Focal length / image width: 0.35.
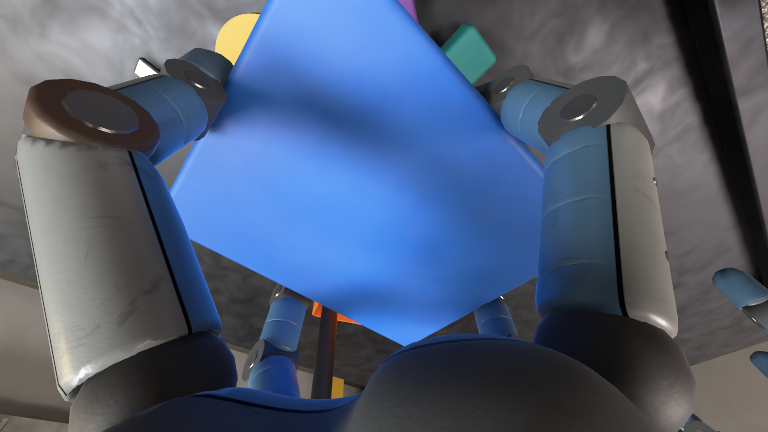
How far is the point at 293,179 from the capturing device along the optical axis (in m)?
0.129

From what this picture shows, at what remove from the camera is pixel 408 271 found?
16.4 centimetres

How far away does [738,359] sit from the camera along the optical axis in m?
2.132

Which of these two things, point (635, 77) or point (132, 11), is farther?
point (635, 77)

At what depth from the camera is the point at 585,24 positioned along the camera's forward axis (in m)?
0.328

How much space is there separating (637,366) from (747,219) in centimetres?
78.9

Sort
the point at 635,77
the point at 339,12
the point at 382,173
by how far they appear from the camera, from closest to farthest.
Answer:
the point at 339,12, the point at 382,173, the point at 635,77

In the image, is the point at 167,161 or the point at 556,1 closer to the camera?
the point at 556,1

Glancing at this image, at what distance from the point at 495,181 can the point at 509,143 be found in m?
0.018

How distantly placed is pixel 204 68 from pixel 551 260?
127 mm

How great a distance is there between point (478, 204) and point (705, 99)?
0.491 m

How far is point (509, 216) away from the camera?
0.457 ft

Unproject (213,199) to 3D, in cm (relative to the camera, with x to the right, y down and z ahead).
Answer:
(-8.0, -0.8, 13.6)

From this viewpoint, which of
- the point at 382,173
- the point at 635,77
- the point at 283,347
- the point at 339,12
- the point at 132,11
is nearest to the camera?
the point at 339,12

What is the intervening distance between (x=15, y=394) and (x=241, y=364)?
42.34 inches

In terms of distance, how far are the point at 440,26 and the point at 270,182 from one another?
29.6cm

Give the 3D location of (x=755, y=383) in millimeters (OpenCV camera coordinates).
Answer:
(2607, 1176, 2024)

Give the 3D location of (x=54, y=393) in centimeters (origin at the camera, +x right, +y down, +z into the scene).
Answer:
(-167.3, 90.1, 146.4)

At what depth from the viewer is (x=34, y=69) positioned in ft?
1.064

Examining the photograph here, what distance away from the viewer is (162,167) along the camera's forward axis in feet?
1.335

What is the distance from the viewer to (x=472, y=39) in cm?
30.1

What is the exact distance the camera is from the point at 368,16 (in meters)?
0.092

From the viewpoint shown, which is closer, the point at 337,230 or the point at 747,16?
the point at 337,230
